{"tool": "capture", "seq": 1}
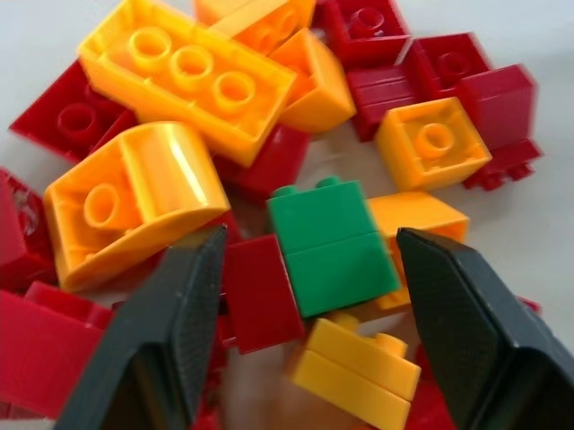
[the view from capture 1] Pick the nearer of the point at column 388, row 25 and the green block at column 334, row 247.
green block at column 334, row 247
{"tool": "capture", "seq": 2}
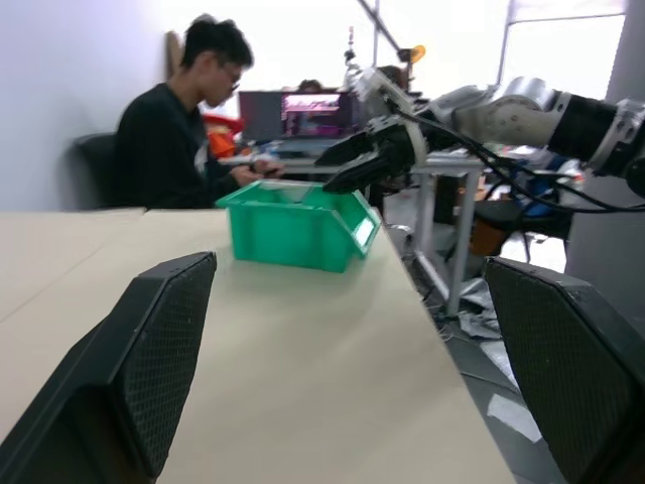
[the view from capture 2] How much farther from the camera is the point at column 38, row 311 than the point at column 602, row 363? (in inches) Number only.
12.2
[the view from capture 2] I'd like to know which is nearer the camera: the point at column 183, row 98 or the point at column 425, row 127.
point at column 425, row 127
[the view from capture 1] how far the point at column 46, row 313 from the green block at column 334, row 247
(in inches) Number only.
3.0
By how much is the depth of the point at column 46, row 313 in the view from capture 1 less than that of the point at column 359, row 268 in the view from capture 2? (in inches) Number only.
15.1
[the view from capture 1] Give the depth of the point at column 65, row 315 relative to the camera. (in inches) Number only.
3.3
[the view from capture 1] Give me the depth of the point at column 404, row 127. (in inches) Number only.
5.1
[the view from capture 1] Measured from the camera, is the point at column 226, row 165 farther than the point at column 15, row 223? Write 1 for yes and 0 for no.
1
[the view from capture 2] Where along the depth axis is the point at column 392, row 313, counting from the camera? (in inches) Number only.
14.8
